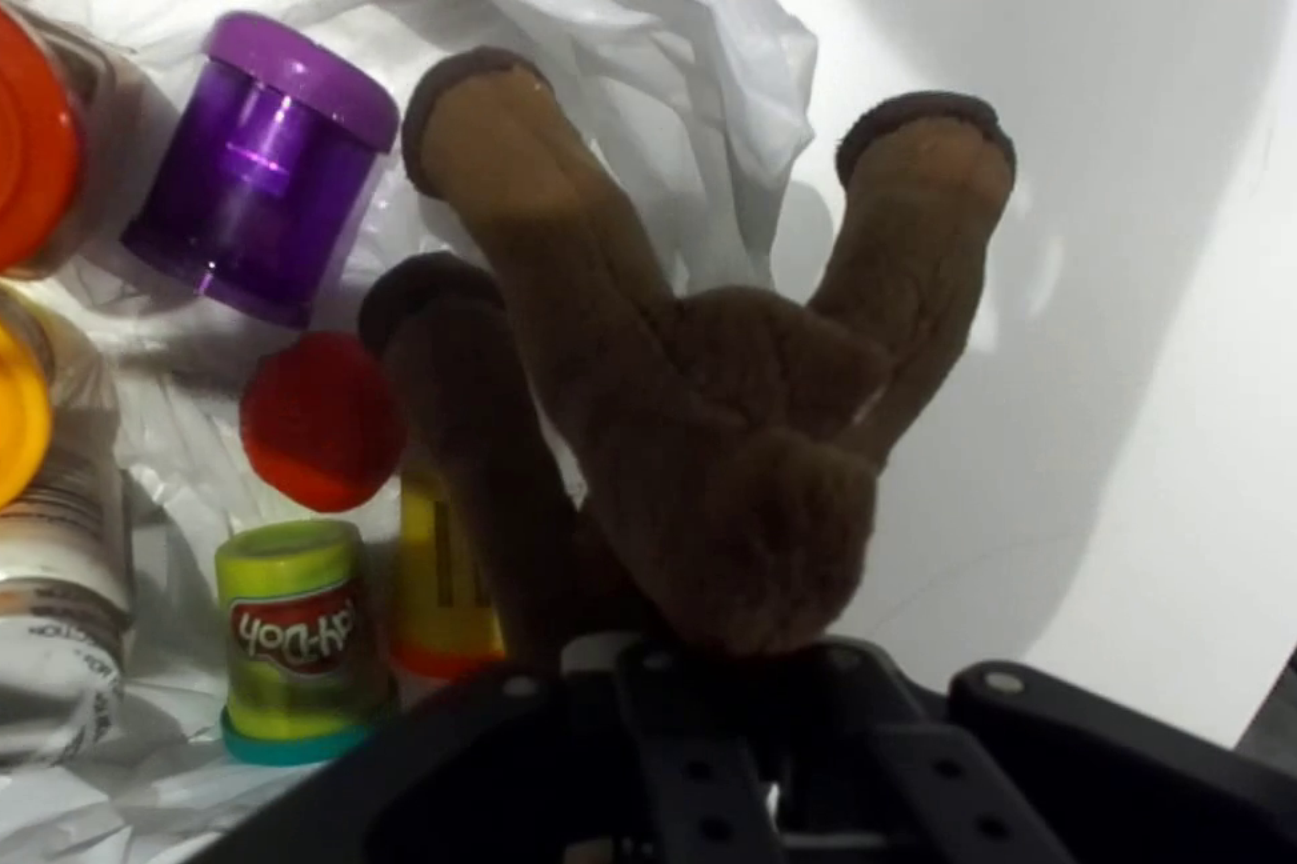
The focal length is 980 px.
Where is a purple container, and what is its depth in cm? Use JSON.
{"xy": [259, 188], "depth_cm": 21.5}
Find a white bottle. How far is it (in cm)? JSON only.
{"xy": [13, 668], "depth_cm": 19.2}
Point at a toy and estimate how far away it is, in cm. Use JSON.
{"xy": [621, 347], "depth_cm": 13.1}
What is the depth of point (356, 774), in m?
0.103
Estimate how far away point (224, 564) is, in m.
0.260
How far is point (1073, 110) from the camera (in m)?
0.310
